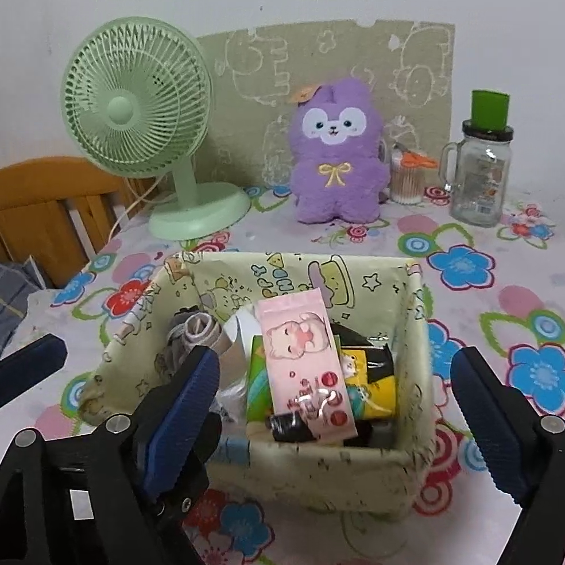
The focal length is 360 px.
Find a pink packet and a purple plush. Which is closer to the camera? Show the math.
Pink packet: at (303, 366), depth ≈ 18.5 cm
Purple plush: at (335, 132), depth ≈ 47.1 cm
Comparison: 18.5 < 47.1
Closer to the camera: pink packet
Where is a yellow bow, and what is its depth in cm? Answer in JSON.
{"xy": [332, 171], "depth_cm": 47.0}
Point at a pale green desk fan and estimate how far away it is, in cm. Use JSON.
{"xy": [137, 83], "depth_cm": 32.7}
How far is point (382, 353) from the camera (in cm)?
22.8
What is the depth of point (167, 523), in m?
0.061
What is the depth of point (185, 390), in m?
0.087
